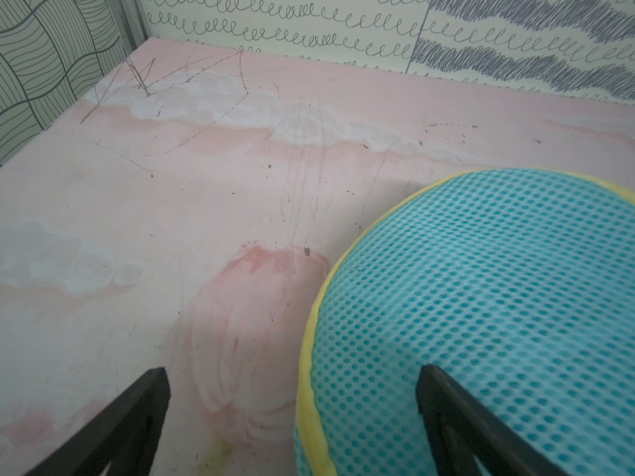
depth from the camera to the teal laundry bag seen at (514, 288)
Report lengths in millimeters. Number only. 120
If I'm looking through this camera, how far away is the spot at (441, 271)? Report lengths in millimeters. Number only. 130
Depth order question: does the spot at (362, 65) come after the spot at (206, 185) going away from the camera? Yes
